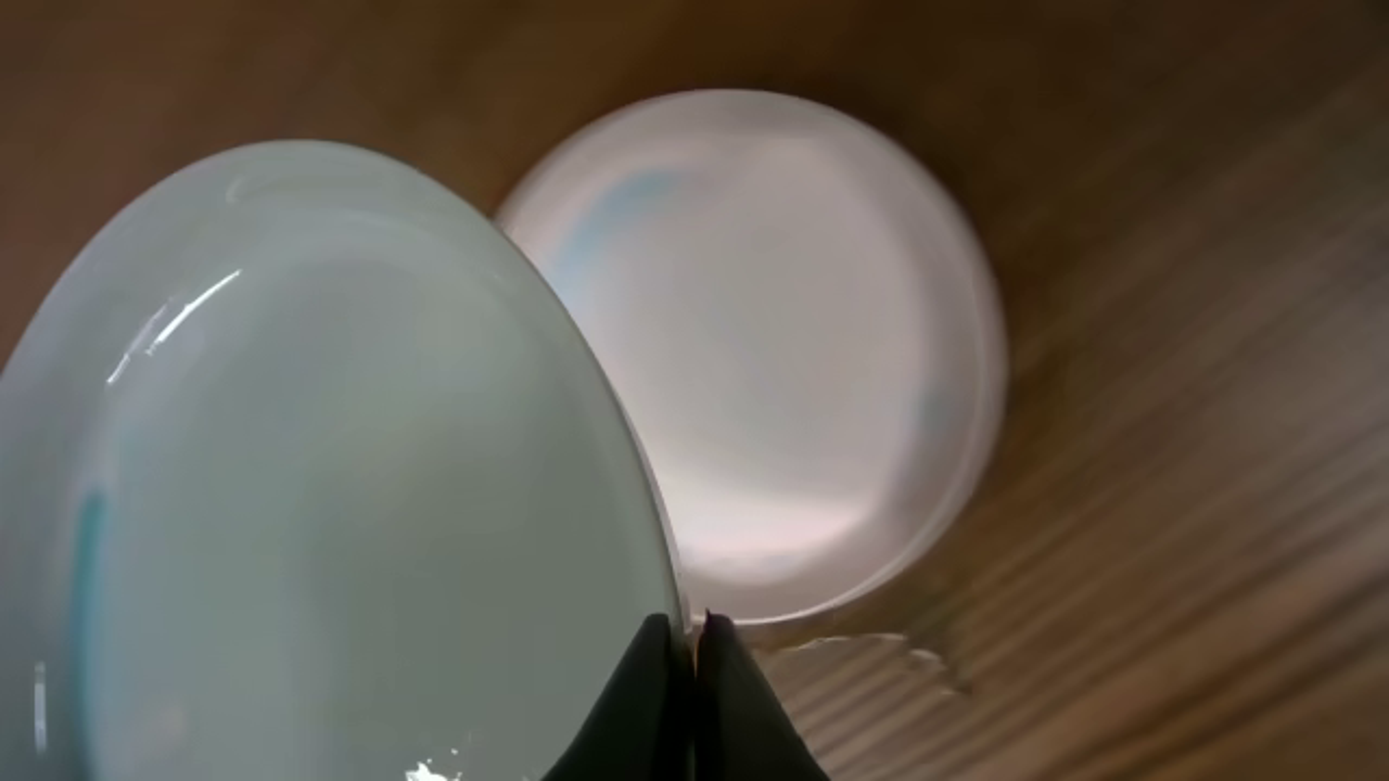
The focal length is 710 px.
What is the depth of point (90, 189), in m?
0.331
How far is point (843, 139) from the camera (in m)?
0.237
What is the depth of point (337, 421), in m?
0.136
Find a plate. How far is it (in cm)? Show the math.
Pixel: (754, 252)
Endpoints: (669, 96), (904, 565)
Span in the image = sqrt((904 - 669)^2 + (565 - 96)^2) = 525 px
Actual span ≈ 18.6 cm
Depth = focal length * actual span / span in the image = 710 * 18.6 / 525 = 25.2 cm
